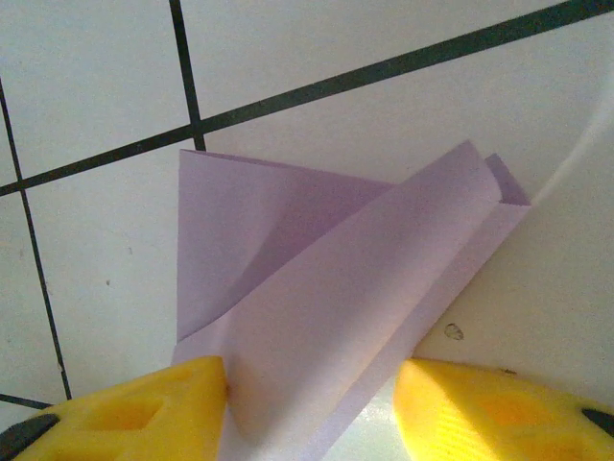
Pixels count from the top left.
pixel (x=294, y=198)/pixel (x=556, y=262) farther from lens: Pixel (x=294, y=198)
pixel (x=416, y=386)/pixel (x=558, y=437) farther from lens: Pixel (x=416, y=386)
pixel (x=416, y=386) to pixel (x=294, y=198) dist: 52 mm
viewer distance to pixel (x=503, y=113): 73 mm
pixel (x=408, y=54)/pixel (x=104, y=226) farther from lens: Pixel (x=104, y=226)
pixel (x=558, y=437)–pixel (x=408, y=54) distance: 74 mm
